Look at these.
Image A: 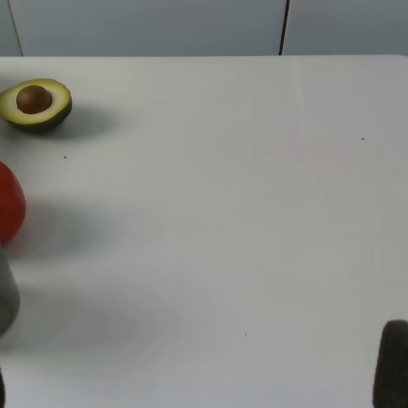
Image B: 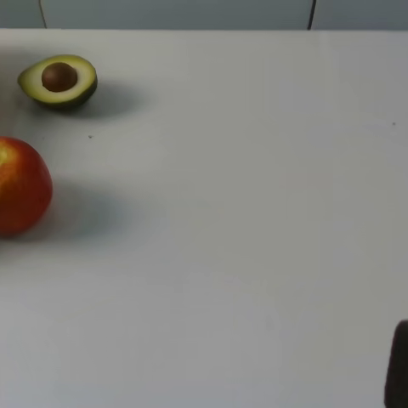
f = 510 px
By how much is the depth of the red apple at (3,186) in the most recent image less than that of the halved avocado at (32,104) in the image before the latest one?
12.8 centimetres
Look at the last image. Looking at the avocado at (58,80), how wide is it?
approximately 8.2 centimetres
